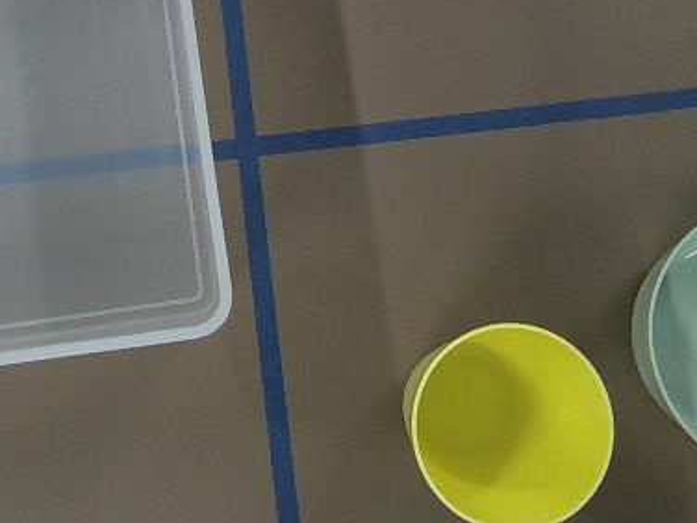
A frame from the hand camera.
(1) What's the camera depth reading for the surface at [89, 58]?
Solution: approx. 16.0 inches
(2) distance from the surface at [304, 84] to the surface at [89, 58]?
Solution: approx. 4.2 inches
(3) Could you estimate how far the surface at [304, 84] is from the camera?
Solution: approx. 16.5 inches
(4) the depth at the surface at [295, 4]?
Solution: approx. 16.6 inches
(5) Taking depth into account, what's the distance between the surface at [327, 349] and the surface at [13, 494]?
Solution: approx. 6.2 inches
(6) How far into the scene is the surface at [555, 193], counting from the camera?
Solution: approx. 16.8 inches
